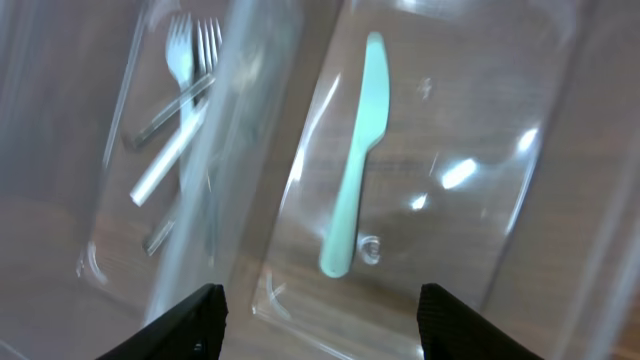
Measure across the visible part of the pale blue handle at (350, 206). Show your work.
True size ≈ 10.0 cm
Opposite edges: (330, 276), (367, 149)
Apparent size = sqrt((367 - 330)^2 + (276 - 149)^2) = 132 px
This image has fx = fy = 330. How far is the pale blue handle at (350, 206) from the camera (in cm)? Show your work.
Depth = focal length * true size / apparent size = 330 * 10.0 / 132 = 25.0 cm
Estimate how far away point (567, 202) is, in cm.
20.3
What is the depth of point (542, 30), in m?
0.208
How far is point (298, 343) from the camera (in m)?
0.252
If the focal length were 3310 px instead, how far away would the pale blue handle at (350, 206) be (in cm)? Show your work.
Depth = focal length * true size / apparent size = 3310 * 10.0 / 132 = 250.8 cm
